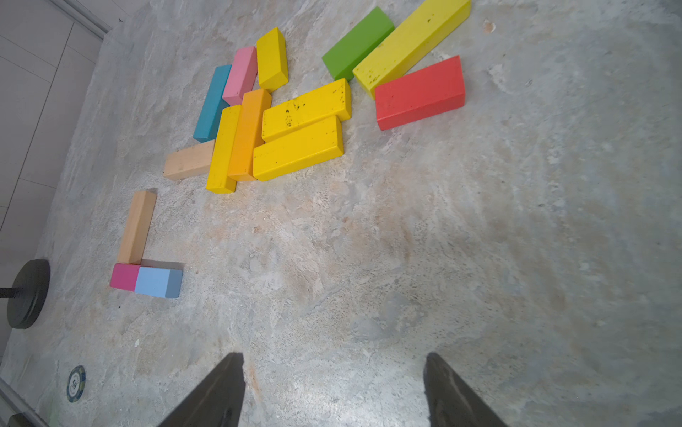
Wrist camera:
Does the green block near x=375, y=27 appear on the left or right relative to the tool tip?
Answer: Right
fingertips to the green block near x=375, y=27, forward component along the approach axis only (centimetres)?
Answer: About 19.4 centimetres
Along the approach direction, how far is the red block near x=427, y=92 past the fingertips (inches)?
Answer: About 5.2 inches
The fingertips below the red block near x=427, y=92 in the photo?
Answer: Yes
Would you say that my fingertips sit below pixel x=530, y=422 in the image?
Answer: No
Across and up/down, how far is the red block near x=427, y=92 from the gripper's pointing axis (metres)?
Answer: 0.068 metres right; 0.091 metres up
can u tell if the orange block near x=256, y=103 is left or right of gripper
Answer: Left
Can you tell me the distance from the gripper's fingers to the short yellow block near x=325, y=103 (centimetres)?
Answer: About 19.2 centimetres
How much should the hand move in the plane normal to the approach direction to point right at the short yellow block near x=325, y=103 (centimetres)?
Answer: 0.7 centimetres left; 8.4 centimetres up
